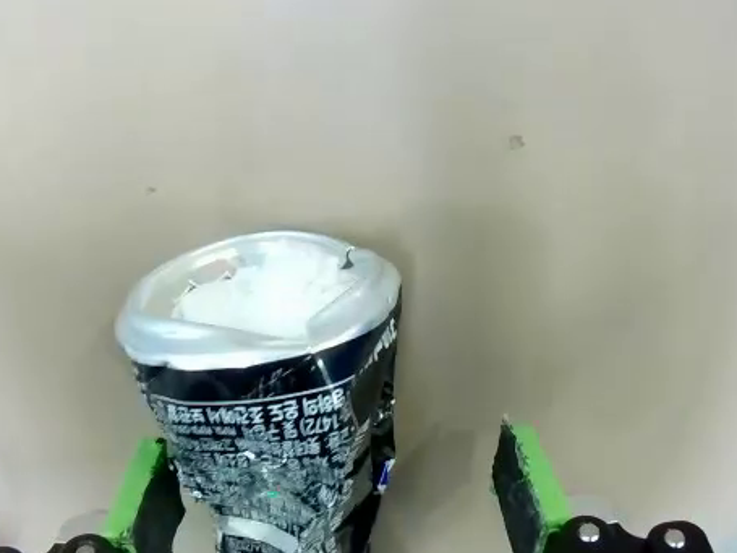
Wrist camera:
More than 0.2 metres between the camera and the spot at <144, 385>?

no

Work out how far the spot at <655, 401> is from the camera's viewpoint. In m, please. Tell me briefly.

About 0.159 metres.

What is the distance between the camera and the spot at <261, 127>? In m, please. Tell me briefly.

About 0.129 metres.

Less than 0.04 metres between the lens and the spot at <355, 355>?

no

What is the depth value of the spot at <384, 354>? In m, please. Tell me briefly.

0.110 metres.

